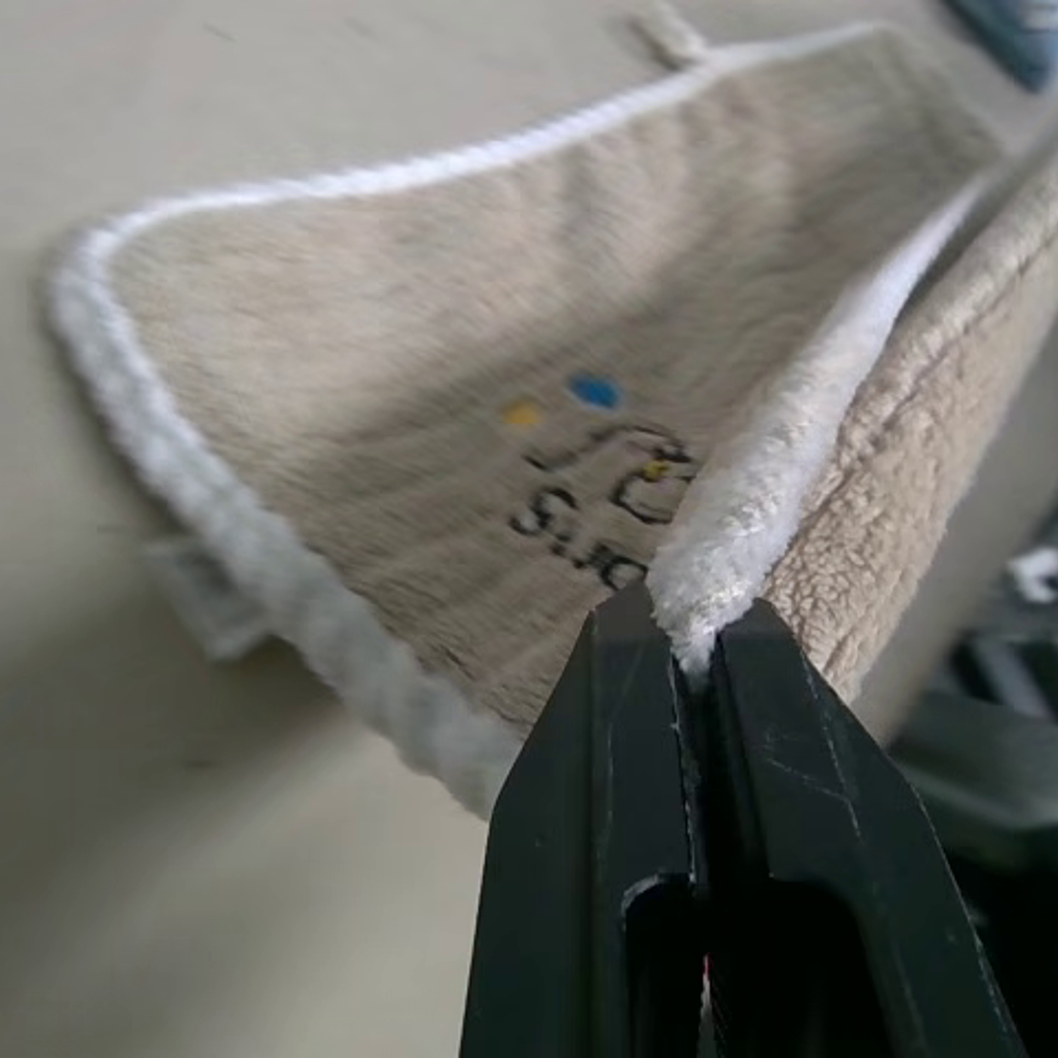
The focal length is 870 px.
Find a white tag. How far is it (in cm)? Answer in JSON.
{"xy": [217, 611], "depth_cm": 14.2}
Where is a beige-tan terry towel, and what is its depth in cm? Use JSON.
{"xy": [695, 336], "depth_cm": 22.7}
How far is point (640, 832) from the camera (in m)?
0.06
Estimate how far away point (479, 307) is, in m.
0.20
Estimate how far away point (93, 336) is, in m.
0.15
